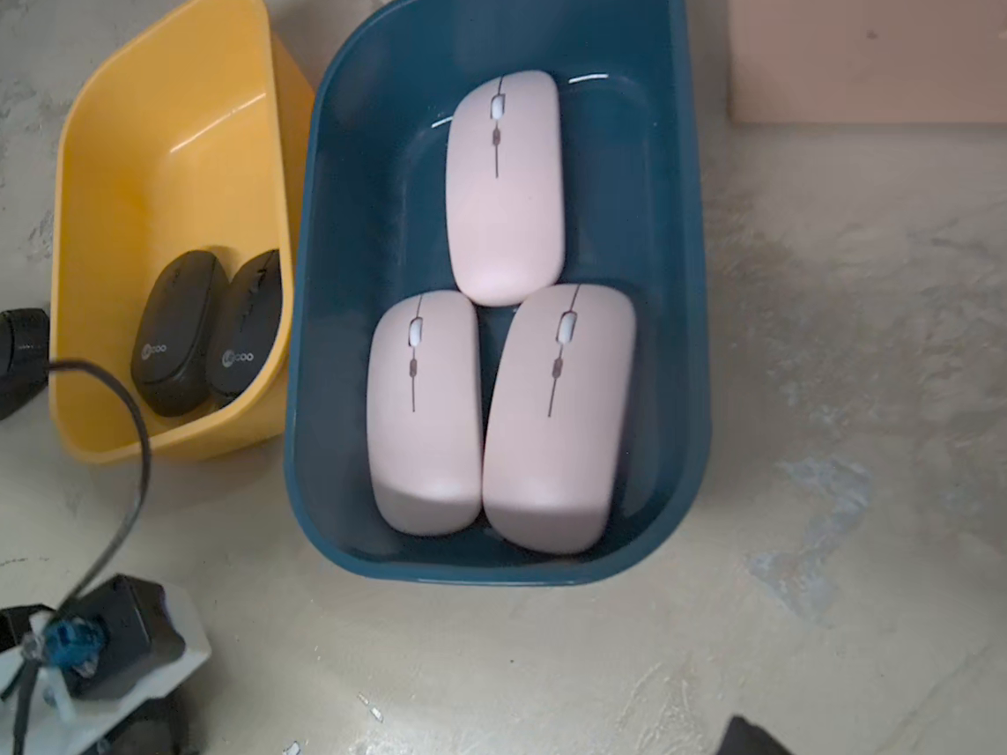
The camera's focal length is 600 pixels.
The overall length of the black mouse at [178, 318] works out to 9.7 cm.
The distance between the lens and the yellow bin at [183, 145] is 41.6 cm.
